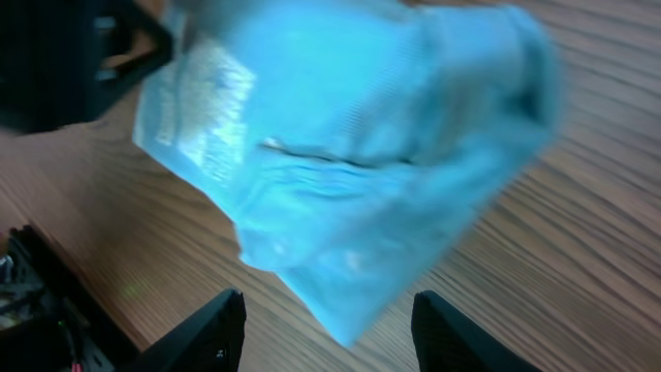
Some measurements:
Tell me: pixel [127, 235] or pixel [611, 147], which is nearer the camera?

pixel [611, 147]

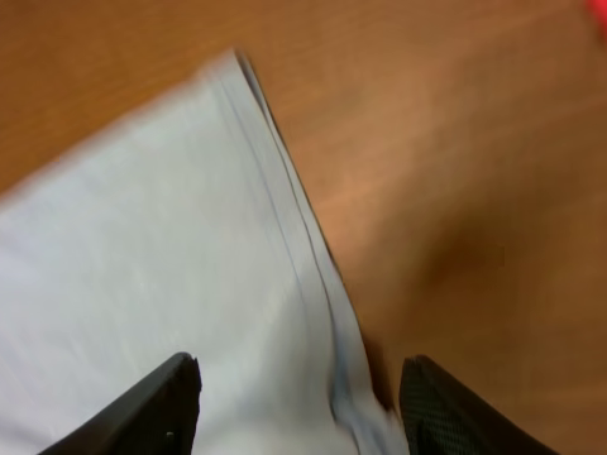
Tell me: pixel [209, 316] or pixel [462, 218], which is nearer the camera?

pixel [462, 218]

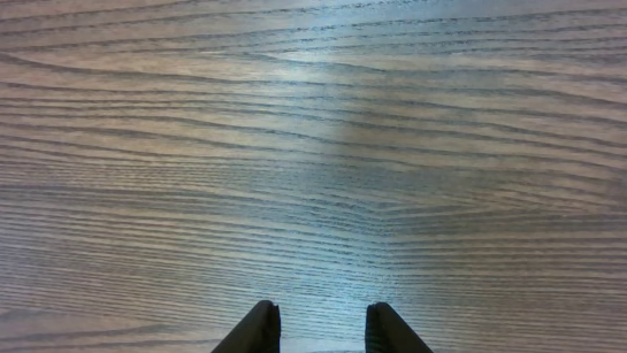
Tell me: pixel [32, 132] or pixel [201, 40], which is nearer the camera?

pixel [201, 40]

